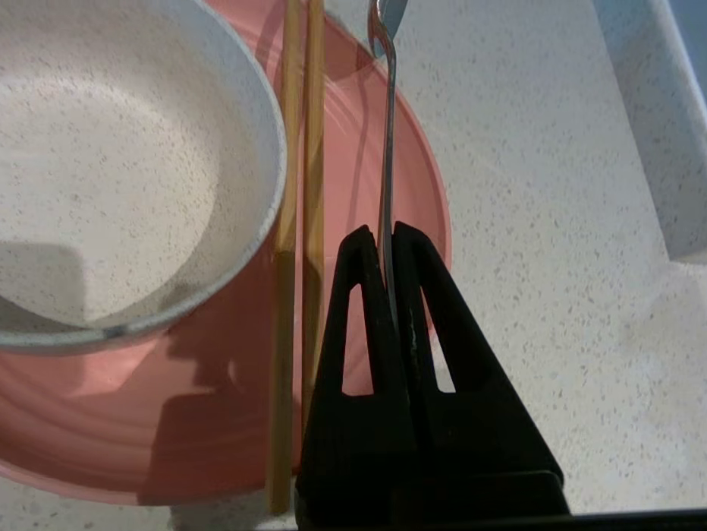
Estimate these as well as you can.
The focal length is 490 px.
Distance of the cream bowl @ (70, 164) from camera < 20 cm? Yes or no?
yes
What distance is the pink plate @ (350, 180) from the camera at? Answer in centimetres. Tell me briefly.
Estimated at 21.0 cm.
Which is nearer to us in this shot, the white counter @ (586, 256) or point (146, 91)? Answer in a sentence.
Point (146, 91) is closest.
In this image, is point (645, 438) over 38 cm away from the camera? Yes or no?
no
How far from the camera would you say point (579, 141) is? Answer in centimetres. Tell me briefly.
32.4 cm, roughly.
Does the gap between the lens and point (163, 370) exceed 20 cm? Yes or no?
no
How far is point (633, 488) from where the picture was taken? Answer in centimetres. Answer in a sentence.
It's about 24.8 cm away.
